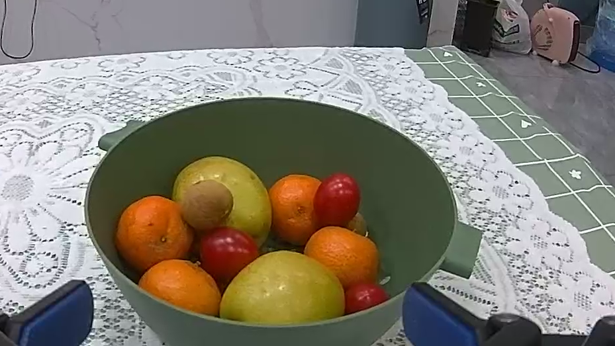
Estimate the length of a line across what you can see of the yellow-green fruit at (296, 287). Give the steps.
Real span ≈ 5.6 cm
Opposite edges: (227, 287), (341, 287)
Span in the image = 341 - 227 = 114 px
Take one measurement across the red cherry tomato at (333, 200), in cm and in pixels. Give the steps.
Real span ≈ 2.8 cm
Opposite edges: (313, 200), (359, 200)
Span in the image = 359 - 313 = 46 px
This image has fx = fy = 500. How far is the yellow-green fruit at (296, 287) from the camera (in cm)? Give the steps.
Depth = focal length · real span / span in the image = 500 · 5.6 / 114 = 24.6 cm
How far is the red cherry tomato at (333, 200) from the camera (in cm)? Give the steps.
Depth = focal length · real span / span in the image = 500 · 2.8 / 46 = 30.4 cm
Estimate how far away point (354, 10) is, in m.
1.67
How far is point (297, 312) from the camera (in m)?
0.22
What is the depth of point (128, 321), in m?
0.28
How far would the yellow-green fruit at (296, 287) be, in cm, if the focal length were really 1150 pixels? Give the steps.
Depth = focal length · real span / span in the image = 1150 · 5.6 / 114 = 56.5 cm
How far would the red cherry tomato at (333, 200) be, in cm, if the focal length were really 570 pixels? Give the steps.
Depth = focal length · real span / span in the image = 570 · 2.8 / 46 = 34.7 cm
